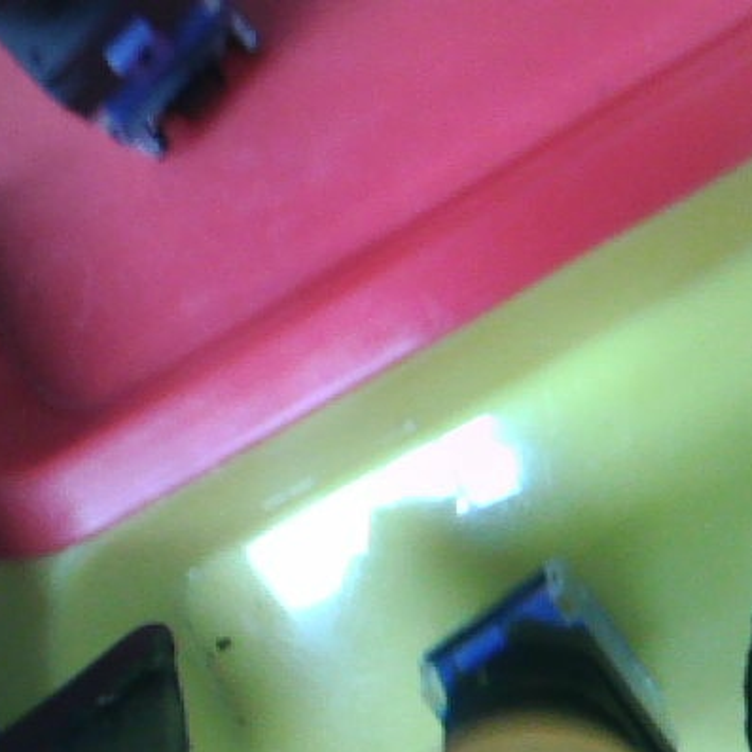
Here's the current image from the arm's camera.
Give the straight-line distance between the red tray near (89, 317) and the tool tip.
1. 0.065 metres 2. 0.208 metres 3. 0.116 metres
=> 3
